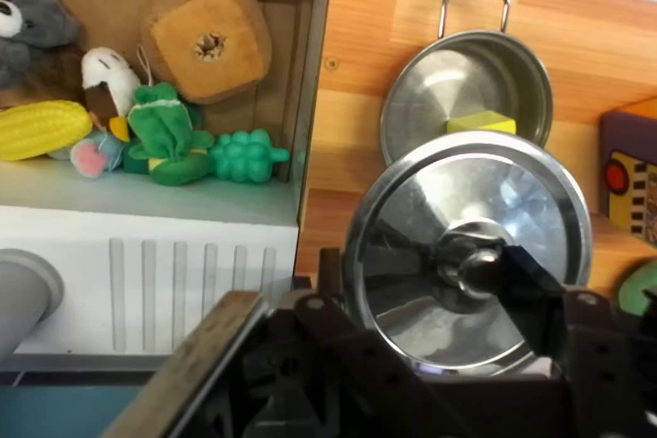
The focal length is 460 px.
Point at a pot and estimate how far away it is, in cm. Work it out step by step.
Location: (465, 106)
Opposite edges: (393, 84), (543, 67)
Size in pixels = √((543 − 393)² + (84 − 67)²) = 151 px
Real size ≈ 8.2 cm
Distance from the camera = focal length × real size ÷ size in pixels = 460 × 8.2 ÷ 151 = 25.0 cm
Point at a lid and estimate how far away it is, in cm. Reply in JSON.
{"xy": [415, 213], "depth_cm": 17.4}
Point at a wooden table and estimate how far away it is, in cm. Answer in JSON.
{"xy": [348, 126], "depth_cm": 27.4}
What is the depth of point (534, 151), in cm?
17.2
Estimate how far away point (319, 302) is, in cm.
12.1
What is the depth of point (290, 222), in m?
0.300
